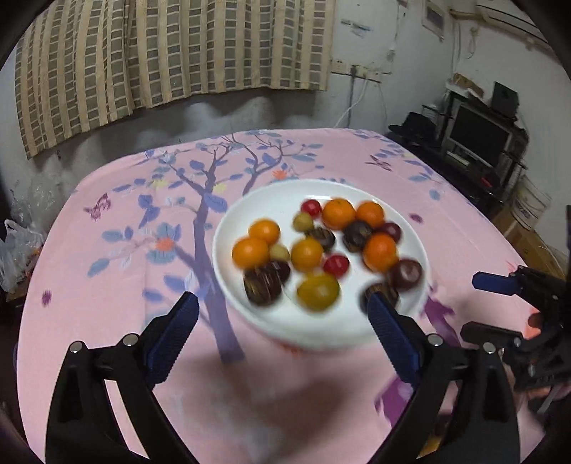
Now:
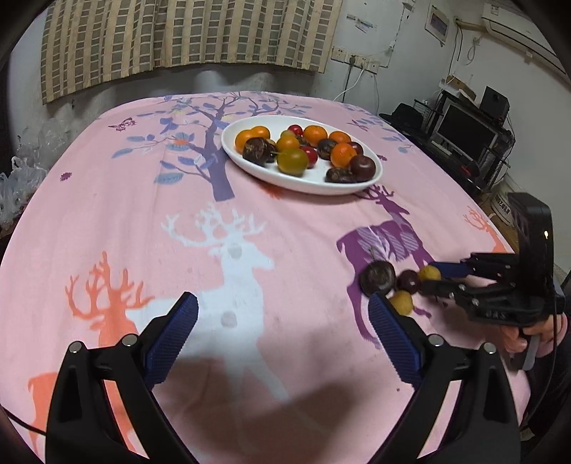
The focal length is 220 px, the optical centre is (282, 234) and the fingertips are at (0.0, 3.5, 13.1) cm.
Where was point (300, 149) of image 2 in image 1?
[325, 268]
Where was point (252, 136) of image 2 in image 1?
[255, 255]
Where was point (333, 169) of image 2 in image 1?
[369, 283]
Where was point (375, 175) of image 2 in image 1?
[423, 284]
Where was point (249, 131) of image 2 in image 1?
[250, 240]
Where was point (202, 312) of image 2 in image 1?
out of view
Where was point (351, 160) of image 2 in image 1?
[392, 265]
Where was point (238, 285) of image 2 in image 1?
out of view
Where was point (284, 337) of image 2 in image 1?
out of view
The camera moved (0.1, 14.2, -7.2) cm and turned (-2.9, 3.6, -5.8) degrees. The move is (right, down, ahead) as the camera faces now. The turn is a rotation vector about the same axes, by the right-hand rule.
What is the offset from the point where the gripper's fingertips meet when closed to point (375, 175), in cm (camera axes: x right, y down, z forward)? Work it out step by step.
In image 1: (423, 284)
Lens distortion: too large to triangulate
Depth by eye ≈ 29.1 cm
Right of the camera ≈ 13.6 cm
Down from the camera ≈ -8.6 cm
Offset = (right, down, depth) - fingertips = (13.6, -8.6, 29.1) - (0.0, 3.5, 13.1) = (13.6, -12.1, 16.0) cm
If I closed now, would that point be between the fingertips? no
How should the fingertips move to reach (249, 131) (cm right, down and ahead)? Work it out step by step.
In image 1: (250, 240)
Lens distortion: too large to triangulate
Depth by eye ≈ 29.4 cm
Right of the camera ≈ -4.8 cm
Down from the camera ≈ -15.1 cm
Offset = (right, down, depth) - fingertips = (-4.8, -15.1, 29.4) - (0.0, 3.5, 13.1) = (-4.8, -18.6, 16.3) cm
If I closed now, would that point be between the fingertips? no
